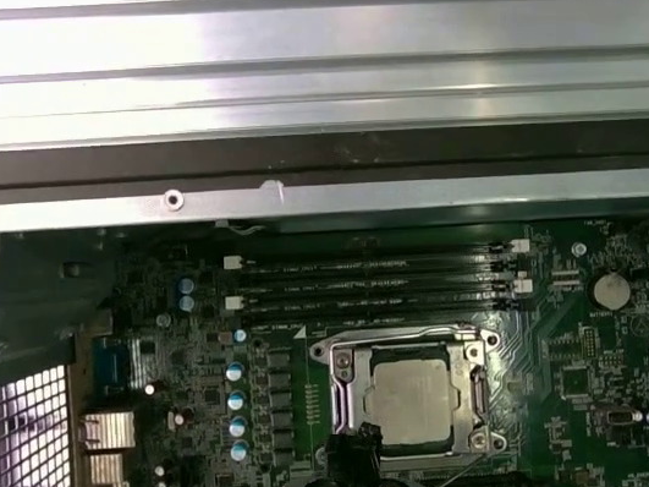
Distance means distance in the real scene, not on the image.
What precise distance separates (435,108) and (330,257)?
0.363ft

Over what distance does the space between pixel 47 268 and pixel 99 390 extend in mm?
111

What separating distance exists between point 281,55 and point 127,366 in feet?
0.64

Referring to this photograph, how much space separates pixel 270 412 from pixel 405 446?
0.241ft

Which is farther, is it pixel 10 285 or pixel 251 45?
pixel 251 45

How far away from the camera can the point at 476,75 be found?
291mm

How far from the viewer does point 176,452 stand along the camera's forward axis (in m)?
0.25

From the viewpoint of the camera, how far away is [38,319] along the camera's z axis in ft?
0.55

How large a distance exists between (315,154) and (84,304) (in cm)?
13.8

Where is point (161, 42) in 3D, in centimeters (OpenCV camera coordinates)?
(-9.5, -11.7, 28.5)

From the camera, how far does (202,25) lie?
0.941 ft

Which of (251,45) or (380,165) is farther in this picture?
(251,45)

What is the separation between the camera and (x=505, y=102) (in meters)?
0.29

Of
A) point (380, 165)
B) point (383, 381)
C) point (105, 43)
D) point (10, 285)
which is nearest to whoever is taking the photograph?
point (380, 165)

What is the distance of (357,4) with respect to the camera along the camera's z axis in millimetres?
291

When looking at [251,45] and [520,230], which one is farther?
[251,45]

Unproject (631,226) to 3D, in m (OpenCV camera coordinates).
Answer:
(0.171, -0.009, 0.269)

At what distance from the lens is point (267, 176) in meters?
0.11

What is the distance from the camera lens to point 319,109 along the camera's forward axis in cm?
28.7

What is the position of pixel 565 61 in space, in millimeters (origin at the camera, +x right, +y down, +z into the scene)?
(144, -108, 293)

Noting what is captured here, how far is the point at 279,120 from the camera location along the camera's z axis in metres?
0.28

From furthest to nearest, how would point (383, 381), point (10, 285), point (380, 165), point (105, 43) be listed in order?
1. point (105, 43)
2. point (383, 381)
3. point (10, 285)
4. point (380, 165)

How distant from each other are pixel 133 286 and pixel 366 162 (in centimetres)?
18.9
